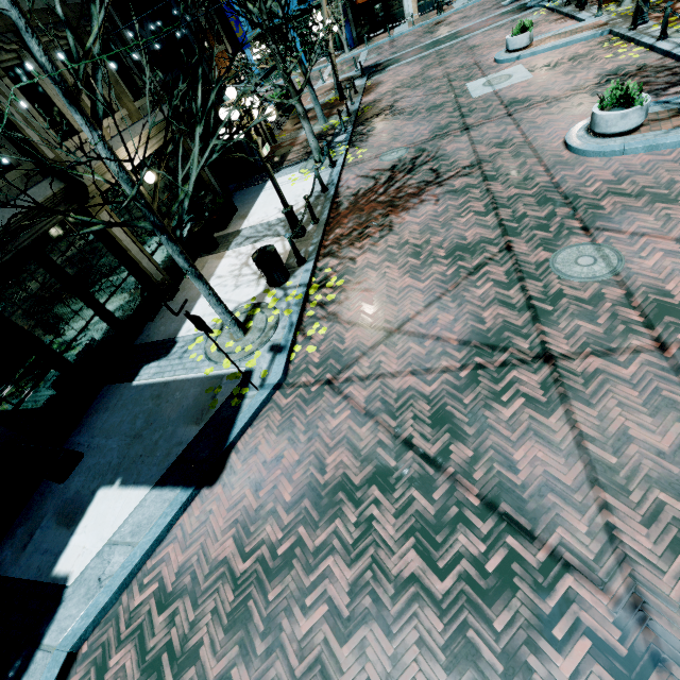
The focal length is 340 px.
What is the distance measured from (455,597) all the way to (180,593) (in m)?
3.49

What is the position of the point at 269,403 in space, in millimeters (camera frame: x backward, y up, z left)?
(-6141, -1142, 1276)

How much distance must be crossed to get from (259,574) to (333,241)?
7.54 meters

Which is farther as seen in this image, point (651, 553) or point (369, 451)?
point (369, 451)

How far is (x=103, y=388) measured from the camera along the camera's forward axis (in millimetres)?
8039

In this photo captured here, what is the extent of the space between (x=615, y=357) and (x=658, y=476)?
1.59 meters

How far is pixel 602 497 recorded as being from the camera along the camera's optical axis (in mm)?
3625

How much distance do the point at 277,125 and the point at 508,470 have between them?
834 inches

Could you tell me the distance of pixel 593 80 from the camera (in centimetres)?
1038

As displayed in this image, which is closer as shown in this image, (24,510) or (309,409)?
(309,409)

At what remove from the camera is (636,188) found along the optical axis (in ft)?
21.6

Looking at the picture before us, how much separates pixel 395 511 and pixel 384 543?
38cm

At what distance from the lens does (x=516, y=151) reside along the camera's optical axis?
29.9 ft

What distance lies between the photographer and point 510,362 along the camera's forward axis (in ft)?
16.5

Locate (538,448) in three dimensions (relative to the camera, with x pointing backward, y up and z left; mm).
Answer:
(-4148, -1329, -2418)

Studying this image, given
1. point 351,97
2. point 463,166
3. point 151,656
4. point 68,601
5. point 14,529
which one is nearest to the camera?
point 151,656

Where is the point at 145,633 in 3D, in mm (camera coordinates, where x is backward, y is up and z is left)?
(-4281, -3699, 2455)

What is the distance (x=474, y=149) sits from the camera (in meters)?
10.0

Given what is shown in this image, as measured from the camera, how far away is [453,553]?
3.75m

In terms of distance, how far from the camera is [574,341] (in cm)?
492

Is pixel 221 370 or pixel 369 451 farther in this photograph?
pixel 221 370

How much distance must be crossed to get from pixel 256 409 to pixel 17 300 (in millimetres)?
5392

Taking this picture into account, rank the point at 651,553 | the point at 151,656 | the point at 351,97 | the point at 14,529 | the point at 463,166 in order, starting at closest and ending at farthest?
the point at 651,553, the point at 151,656, the point at 14,529, the point at 463,166, the point at 351,97
